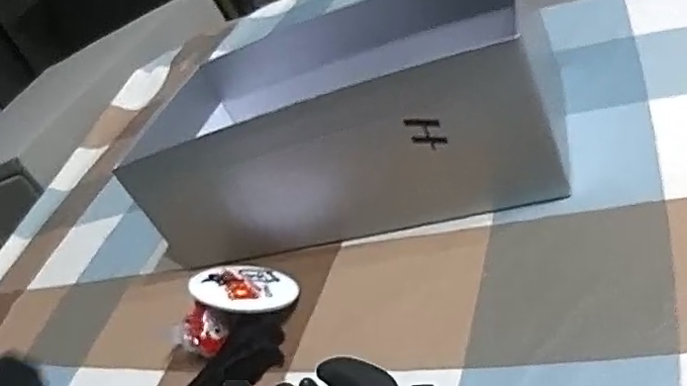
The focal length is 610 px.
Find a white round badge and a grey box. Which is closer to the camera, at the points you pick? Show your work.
White round badge: pixel (245, 290), depth ~ 22.5 cm
Grey box: pixel (405, 107), depth ~ 19.9 cm
Comparison: 19.9 < 22.5
Closer to the camera: grey box
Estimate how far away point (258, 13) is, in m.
0.631
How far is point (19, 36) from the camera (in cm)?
233.2
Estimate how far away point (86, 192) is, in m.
0.468
